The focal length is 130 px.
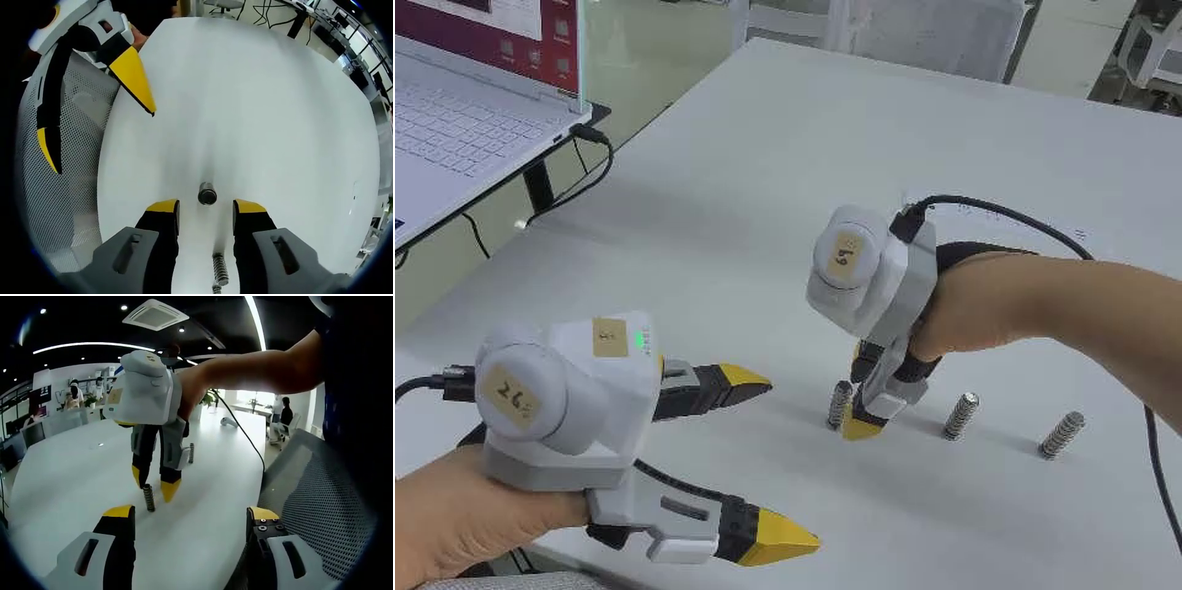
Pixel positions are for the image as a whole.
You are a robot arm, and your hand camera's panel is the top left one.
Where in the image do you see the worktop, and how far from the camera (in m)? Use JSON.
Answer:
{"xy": [258, 111], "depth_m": 0.173}

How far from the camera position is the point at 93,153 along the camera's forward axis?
0.17 meters

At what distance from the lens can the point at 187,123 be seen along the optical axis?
0.17 m

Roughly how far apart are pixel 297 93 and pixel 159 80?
249mm

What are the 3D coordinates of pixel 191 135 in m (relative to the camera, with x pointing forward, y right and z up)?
(0.166, -0.012, 0.013)

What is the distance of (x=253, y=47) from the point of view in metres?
0.21

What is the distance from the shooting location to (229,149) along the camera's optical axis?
0.16 metres

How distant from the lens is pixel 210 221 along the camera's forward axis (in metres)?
0.14

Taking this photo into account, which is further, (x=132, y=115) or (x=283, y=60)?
(x=283, y=60)

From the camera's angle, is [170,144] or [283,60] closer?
[170,144]

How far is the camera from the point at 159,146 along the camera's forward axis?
0.16m

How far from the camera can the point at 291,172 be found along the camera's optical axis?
15.3 cm

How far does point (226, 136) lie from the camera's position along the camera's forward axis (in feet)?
0.54

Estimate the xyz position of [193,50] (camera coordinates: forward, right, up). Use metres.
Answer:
(0.203, -0.015, 0.185)

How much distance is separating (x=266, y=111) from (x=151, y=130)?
6.66 inches

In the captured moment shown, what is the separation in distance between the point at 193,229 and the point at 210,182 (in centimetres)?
6.7

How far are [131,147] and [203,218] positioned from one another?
5.35 inches
